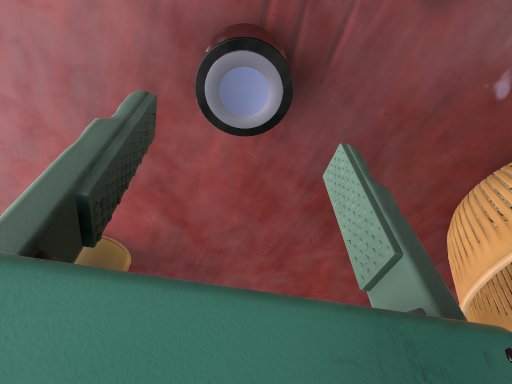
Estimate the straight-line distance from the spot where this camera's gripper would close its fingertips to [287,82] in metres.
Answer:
0.055

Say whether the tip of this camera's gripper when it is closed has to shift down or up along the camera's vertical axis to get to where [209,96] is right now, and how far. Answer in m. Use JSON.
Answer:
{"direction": "up", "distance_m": 0.032}

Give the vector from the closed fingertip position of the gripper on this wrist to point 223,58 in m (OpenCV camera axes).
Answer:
(-0.015, -0.049, 0.021)

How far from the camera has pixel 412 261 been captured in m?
0.087

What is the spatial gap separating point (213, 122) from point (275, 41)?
2.58 inches

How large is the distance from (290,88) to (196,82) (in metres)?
0.058

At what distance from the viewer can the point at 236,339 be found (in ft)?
0.140

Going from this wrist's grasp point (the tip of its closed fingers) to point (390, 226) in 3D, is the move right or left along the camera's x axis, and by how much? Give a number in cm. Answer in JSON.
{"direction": "right", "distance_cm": 5.0}

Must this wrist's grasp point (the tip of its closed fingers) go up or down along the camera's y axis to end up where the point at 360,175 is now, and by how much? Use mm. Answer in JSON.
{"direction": "down", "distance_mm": 20}

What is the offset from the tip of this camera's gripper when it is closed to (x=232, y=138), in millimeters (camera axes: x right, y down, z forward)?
(-17, -19, 105)

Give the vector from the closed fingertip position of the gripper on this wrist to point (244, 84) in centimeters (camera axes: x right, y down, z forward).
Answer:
(-0.3, -3.8, 3.1)

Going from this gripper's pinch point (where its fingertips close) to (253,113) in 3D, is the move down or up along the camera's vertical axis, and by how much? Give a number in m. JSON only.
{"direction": "up", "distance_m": 0.024}

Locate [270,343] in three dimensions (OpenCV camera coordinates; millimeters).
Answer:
(2, 23, 44)

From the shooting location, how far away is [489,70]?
216mm

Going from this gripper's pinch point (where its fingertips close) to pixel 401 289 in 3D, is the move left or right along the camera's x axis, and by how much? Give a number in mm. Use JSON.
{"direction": "right", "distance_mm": 48}

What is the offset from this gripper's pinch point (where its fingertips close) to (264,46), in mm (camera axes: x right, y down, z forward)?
(9, -55, 18)

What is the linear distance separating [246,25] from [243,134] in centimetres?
7.0

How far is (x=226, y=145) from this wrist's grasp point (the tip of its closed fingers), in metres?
0.112

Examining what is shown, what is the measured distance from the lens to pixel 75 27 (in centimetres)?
19.4

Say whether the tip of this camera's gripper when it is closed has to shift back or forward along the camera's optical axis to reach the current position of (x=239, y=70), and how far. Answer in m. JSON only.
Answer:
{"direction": "forward", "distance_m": 0.026}
